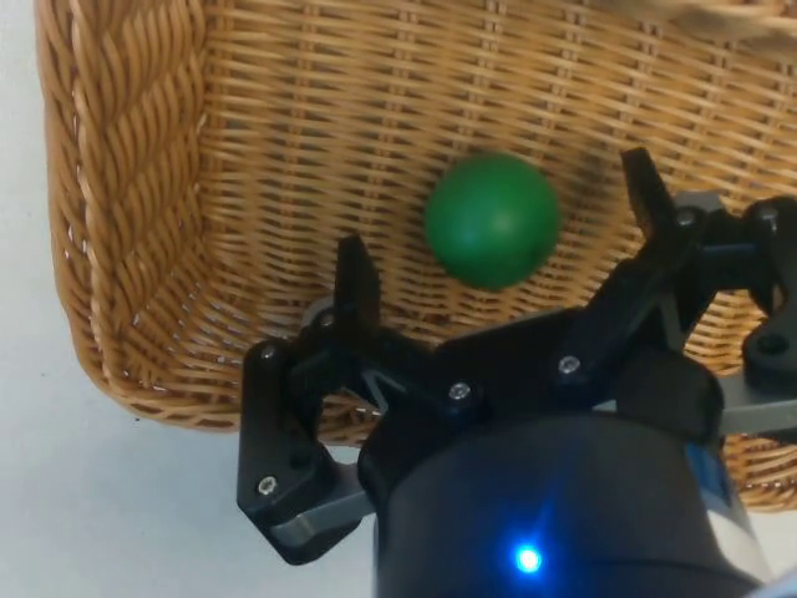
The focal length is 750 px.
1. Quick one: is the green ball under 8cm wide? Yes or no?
Yes.
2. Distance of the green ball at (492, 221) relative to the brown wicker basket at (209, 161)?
9.7cm.
